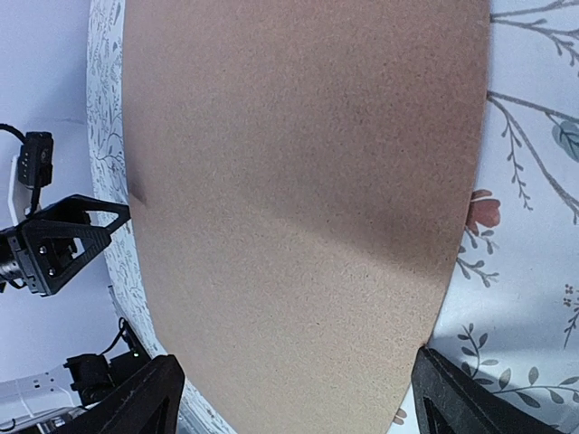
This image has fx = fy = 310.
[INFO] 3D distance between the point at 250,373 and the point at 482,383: 0.15 meters
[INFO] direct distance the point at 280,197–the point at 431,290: 0.07 meters
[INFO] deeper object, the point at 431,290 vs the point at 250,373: the point at 250,373
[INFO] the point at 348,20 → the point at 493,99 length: 0.05 meters
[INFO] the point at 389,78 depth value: 0.08 meters
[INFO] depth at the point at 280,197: 0.13 meters
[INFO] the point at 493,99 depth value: 0.06 meters
